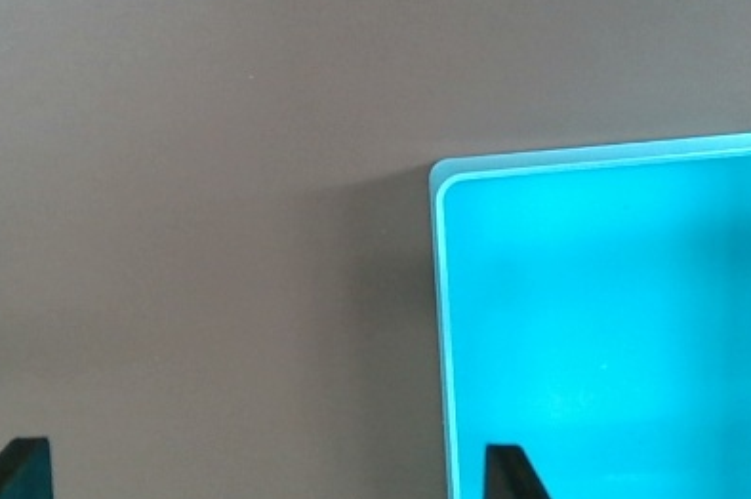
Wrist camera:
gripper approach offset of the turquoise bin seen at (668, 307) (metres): 0.332
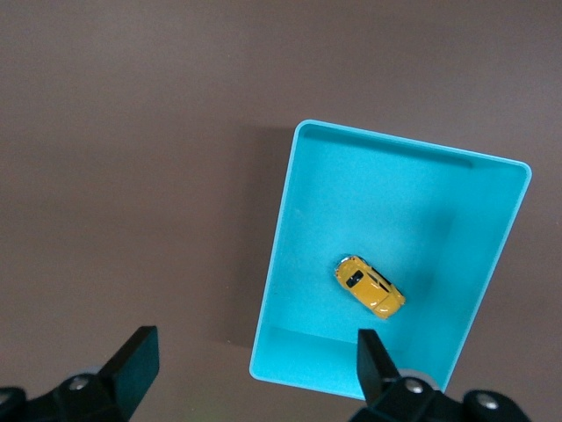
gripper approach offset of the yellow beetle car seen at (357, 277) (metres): 0.285
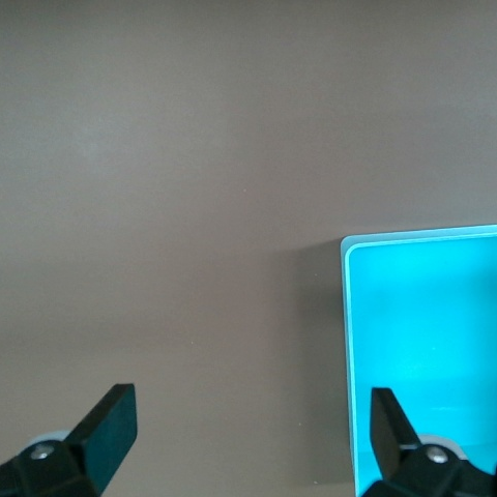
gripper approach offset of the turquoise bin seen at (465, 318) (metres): 0.336
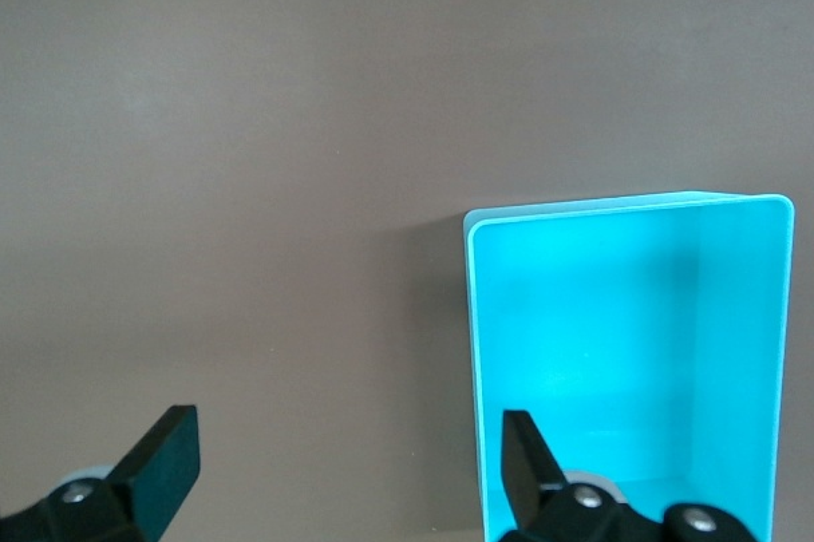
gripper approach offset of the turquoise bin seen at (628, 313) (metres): 0.332
